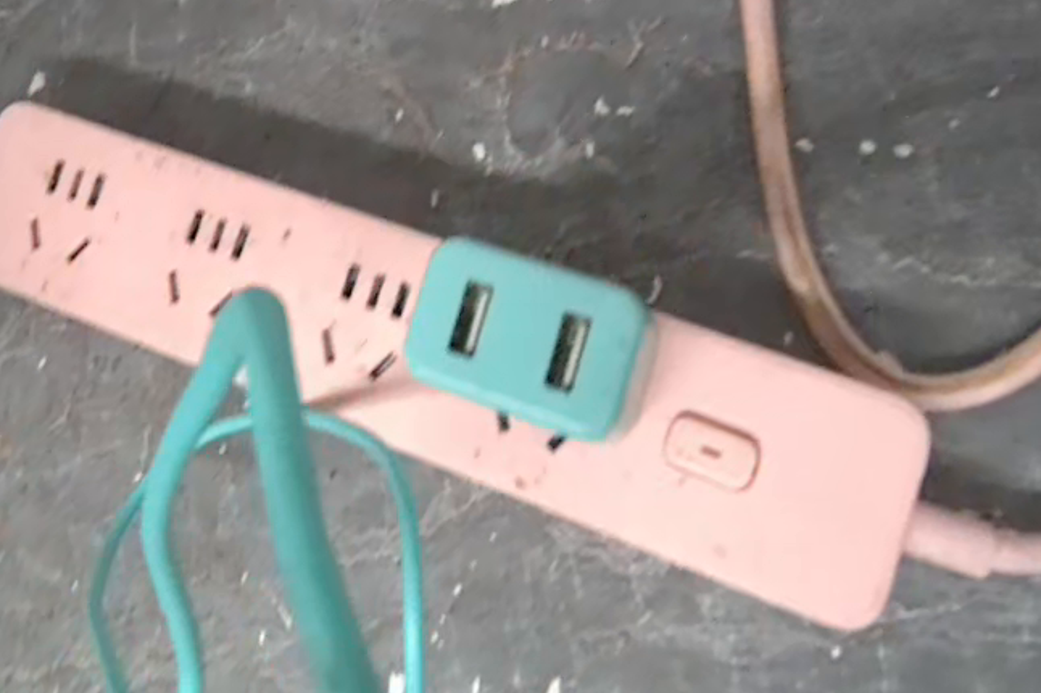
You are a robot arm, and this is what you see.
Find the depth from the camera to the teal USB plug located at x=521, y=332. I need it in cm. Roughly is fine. 19 cm
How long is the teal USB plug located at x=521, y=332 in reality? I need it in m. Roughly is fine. 0.04 m
